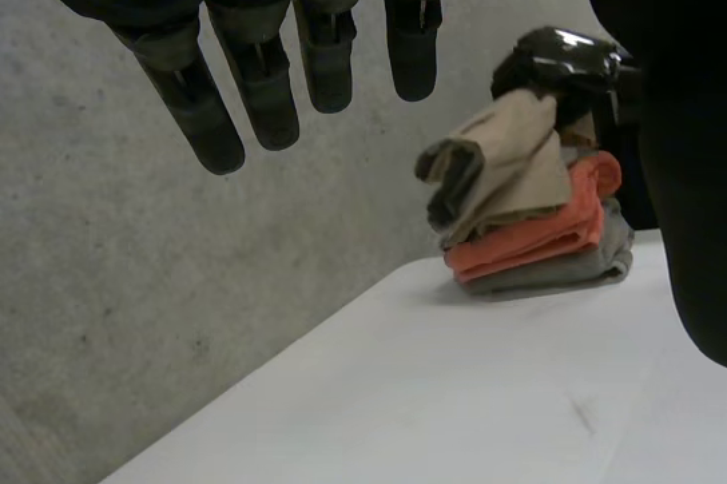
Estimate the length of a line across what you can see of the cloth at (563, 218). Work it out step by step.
Actual size ≈ 21.5 cm
Edge pixels: (478, 277), (621, 180)
Size in the image = √((621 - 478)² + (277 - 180)²) = 173 px
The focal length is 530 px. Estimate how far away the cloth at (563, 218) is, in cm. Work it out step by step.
Distance = focal length · actual size / size in the image = 530 · 21.5 / 173 = 65.9 cm
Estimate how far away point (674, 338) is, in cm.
46.9
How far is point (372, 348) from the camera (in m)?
0.677
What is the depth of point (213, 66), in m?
0.728
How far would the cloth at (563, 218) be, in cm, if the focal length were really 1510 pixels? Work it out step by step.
Distance = focal length · actual size / size in the image = 1510 · 21.5 / 173 = 187.7 cm
